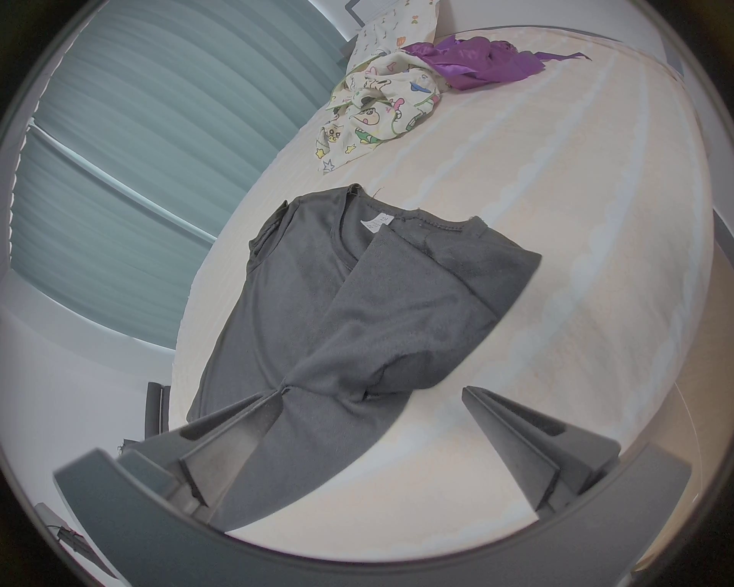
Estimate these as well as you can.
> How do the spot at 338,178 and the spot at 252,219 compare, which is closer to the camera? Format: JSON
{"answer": "spot at 338,178"}
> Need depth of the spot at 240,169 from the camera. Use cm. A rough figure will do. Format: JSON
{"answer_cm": 112}
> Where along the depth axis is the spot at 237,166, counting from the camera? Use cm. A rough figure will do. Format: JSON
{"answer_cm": 110}
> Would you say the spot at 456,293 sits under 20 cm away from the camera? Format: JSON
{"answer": true}
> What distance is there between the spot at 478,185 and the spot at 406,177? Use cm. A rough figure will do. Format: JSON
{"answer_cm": 8}
